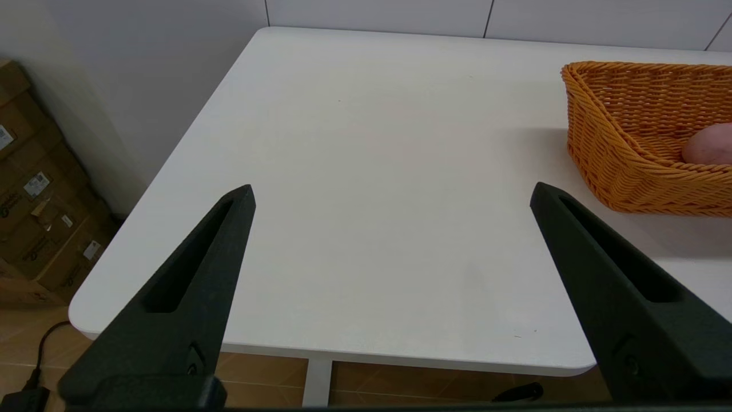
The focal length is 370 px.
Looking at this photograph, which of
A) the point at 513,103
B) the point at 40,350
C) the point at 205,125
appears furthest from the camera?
the point at 40,350

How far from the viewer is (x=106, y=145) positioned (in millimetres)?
994

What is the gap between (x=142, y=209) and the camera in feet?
1.158

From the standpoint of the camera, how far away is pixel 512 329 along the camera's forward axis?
0.289 meters

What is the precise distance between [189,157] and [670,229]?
517mm

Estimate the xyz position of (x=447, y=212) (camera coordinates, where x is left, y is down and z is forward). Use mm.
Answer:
(-76, 2, 372)

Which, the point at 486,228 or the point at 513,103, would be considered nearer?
the point at 486,228

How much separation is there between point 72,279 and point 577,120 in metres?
1.318

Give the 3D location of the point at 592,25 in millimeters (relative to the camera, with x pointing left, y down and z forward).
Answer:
(-395, -332, 653)

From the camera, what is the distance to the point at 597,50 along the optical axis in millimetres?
667

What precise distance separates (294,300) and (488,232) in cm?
19.2

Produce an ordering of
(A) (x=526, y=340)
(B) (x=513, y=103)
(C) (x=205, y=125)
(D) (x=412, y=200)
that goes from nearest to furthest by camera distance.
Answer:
(A) (x=526, y=340), (D) (x=412, y=200), (C) (x=205, y=125), (B) (x=513, y=103)

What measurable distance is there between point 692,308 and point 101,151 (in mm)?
1253

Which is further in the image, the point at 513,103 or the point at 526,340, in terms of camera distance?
the point at 513,103

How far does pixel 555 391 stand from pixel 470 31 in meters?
0.817

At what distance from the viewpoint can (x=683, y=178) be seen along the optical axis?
300 millimetres

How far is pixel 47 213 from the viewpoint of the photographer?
967 mm

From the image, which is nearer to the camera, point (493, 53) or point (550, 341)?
point (550, 341)

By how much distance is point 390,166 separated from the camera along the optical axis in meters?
0.418

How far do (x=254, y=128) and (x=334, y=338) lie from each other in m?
0.288

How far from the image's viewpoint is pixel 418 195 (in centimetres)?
38.7

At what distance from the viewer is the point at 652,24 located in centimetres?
64.7

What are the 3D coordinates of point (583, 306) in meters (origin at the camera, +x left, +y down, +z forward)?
(-0.055, 0.025, 0.095)
